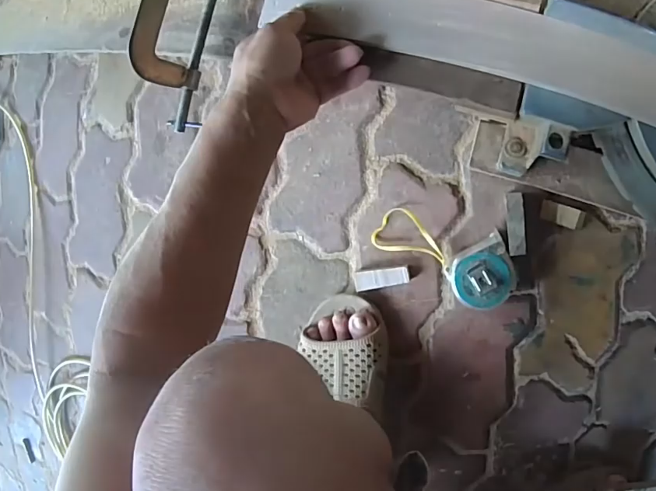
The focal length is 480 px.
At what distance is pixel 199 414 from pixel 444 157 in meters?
0.439

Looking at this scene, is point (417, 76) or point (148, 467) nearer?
point (148, 467)

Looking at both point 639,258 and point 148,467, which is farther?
point 639,258

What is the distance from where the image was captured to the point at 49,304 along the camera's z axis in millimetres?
719

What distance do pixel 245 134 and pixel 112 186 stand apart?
388mm

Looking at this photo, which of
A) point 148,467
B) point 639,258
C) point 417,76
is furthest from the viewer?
point 639,258

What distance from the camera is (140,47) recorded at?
1.297 ft

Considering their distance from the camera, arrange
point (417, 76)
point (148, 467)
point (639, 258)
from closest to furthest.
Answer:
point (148, 467), point (417, 76), point (639, 258)

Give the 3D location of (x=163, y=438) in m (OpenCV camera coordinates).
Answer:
(-0.070, 0.078, 0.178)

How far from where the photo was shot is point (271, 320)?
61.8 centimetres

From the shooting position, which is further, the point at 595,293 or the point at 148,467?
the point at 595,293

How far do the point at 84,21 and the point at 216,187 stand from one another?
382 mm

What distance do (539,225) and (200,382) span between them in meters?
0.451

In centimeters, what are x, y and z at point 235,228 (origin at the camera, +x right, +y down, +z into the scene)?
(-7.1, -1.4, 36.6)

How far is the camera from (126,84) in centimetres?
63.2

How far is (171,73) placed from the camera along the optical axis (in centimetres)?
43.7

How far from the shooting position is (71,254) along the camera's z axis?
68.9cm

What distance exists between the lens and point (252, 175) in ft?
1.224

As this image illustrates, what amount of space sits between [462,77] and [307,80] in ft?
0.463

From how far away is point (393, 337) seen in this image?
58.1 cm

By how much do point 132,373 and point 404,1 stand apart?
1.257ft

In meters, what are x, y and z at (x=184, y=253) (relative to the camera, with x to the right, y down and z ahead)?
(-0.104, 0.005, 0.336)

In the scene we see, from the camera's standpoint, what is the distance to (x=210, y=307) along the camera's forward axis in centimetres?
35.1
